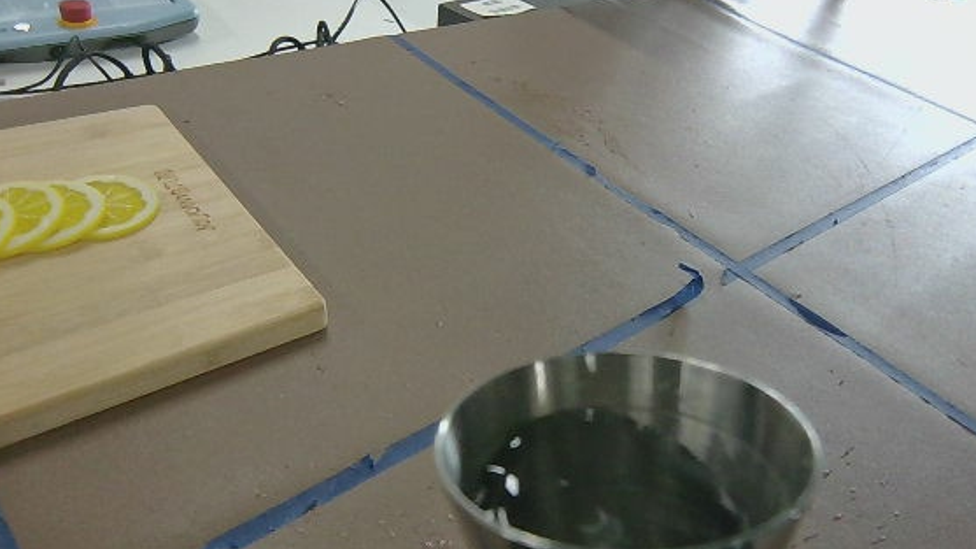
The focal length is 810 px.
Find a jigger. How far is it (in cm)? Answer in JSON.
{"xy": [629, 490], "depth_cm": 14.9}
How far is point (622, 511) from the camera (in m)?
0.15
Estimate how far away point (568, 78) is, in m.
0.71
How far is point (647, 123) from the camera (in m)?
0.67
